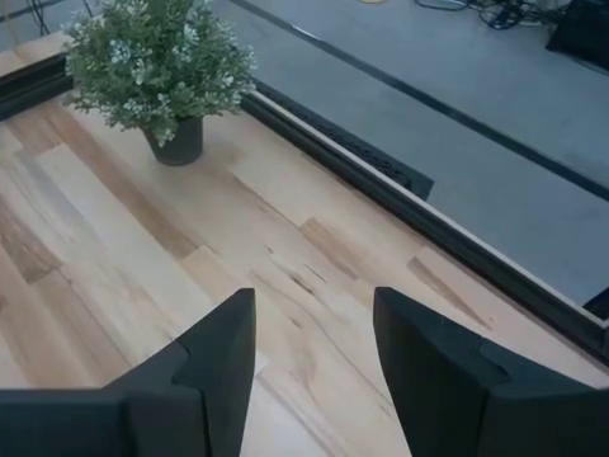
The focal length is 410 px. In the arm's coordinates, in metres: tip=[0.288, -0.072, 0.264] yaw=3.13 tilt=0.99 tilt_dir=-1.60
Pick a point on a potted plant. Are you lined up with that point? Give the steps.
Potted plant: at (160, 64)
Spot straight below the gripper: (279, 455)
Gap right in the image ≈ -0.120 m
Gap up in the image ≈ 0.313 m
Image right, in the arm's axes = (cos(yaw), sin(yaw)) = (cos(3.13), sin(3.13)) = (-1.000, 0.012)
Image up, in the arm's axes = (-sin(yaw), cos(yaw)) = (-0.012, -1.000)
Move = gap right × image right + gap up × image up = -0.120 × (-1.000, 0.012) + 0.313 × (-0.012, -1.000) = (0.116, -0.314) m
Goal = tip + move = (0.288, -0.072) + (0.116, -0.314) = (0.404, -0.386) m
Distance to move = √(0.116² + (-0.314)²) = 0.335 m
Lined up (within 0.02 m)? 0.335 ≥ 0.02, so no
